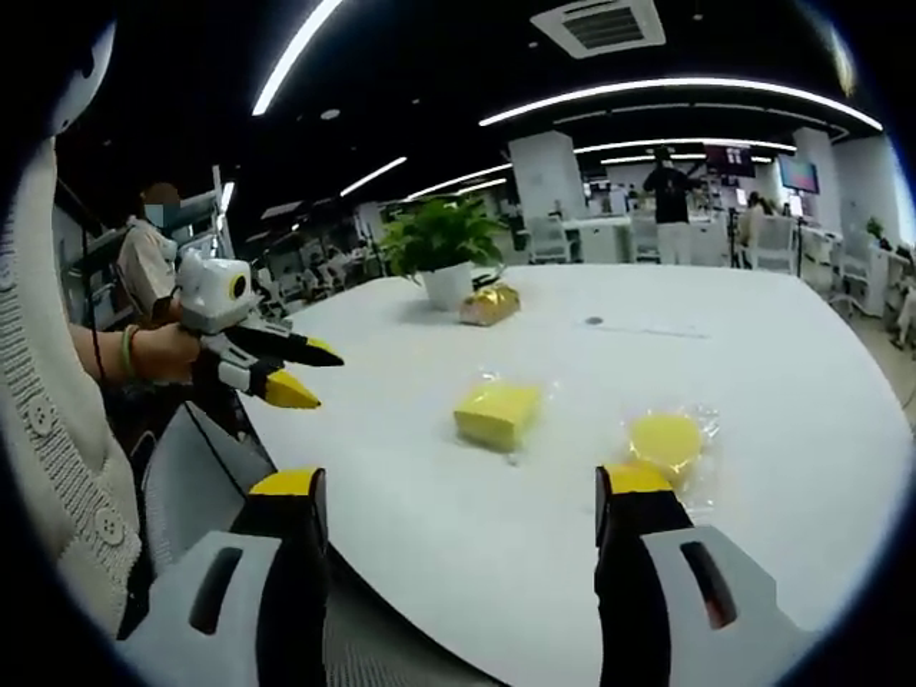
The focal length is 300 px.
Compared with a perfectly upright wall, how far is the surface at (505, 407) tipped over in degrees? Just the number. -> 90
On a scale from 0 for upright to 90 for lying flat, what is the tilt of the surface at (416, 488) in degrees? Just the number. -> 90
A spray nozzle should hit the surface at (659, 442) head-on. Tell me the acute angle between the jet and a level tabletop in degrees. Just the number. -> 84
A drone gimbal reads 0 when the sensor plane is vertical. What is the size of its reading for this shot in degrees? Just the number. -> 22
